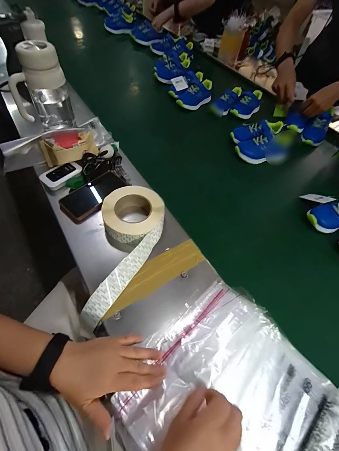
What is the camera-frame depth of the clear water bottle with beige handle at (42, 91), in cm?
58.5
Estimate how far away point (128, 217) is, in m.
0.412
